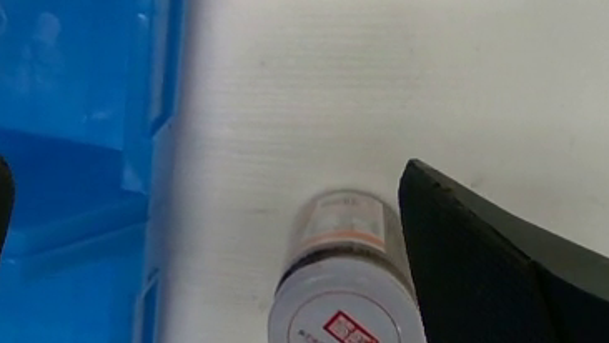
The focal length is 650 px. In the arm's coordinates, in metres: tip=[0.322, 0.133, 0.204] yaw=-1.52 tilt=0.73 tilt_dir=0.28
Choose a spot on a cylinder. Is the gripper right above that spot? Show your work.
Cylinder: at (343, 318)
Going straight down, the gripper lands at: (296, 67)
Error right in the picture ≈ 0.031 m
Error up in the picture ≈ -0.087 m
Picture right, in the arm's axes = (cos(yaw), sin(yaw)) = (cos(-1.52), sin(-1.52)) = (0.051, -0.999)
Picture up, in the arm's axes = (-sin(yaw), cos(yaw)) = (0.999, 0.051)
Move = error right * picture right + error up * picture up = 0.031 * (0.051, -0.999) + (-0.087) * (0.999, 0.051) = (-0.085, -0.035) m
New position = tip + move = (0.322, 0.133) + (-0.085, -0.035) = (0.237, 0.098) m
Distance to move = sqrt((-0.085)^2 + (-0.035)^2) = 0.092 m
Lined up (within 0.02 m)? 0.092 >= 0.02, so no
